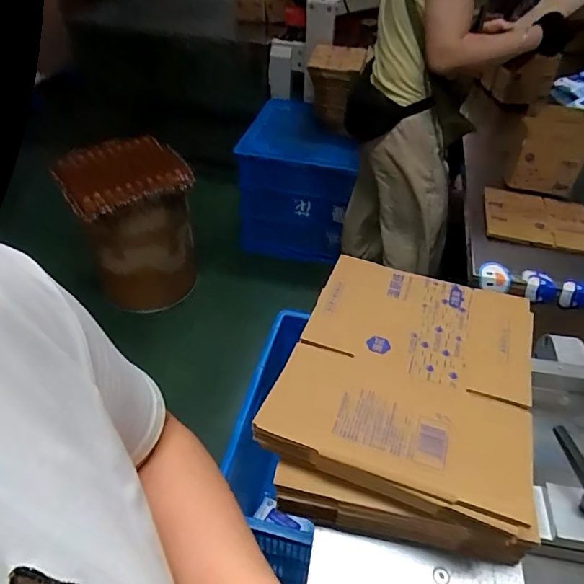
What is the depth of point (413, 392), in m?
0.426
